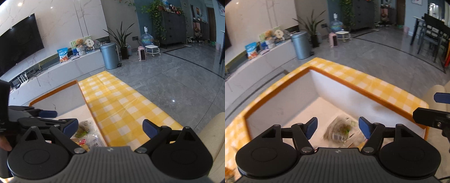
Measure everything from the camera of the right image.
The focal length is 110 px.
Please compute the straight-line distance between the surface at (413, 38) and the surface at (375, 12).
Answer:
1.98 metres.
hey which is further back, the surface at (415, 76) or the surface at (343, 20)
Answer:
The surface at (343, 20).
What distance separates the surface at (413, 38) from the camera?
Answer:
1.73 metres.
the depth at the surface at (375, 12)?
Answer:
2.77 metres.
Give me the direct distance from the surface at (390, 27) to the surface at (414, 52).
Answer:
2.66 metres.
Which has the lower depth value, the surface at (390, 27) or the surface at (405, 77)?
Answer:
The surface at (405, 77).
